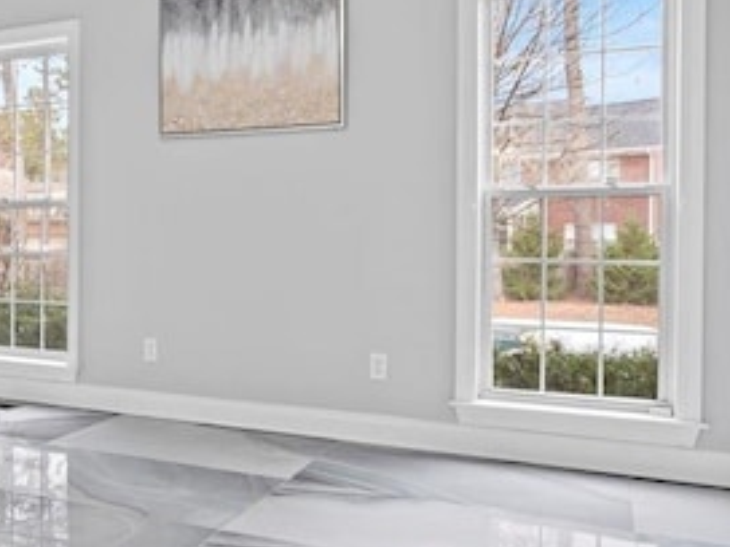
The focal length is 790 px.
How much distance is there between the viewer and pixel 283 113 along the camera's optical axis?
12.7 feet

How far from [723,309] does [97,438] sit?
8.98 ft

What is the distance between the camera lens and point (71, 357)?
167 inches

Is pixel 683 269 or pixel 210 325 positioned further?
pixel 210 325

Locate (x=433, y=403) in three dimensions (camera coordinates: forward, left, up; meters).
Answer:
(3.71, -0.28, -0.58)

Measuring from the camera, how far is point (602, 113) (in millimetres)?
3563

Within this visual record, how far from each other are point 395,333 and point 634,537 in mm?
1330

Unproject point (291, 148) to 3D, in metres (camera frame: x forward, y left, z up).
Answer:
(3.87, 0.38, 0.62)

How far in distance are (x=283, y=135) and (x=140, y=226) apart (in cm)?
95

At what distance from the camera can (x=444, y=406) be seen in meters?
3.70

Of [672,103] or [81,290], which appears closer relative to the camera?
[672,103]

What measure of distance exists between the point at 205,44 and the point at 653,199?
2.23 m

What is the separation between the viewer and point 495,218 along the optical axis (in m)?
3.70

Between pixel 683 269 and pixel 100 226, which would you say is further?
pixel 100 226

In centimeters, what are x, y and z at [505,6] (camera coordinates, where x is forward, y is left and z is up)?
(364, -60, 120)

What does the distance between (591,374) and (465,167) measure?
3.39 feet

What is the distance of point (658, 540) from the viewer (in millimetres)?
2778

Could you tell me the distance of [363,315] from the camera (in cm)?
379

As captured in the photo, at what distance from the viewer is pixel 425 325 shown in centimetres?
370

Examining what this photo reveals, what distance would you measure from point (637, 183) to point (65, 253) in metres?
3.01

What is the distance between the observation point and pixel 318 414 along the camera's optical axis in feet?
12.7
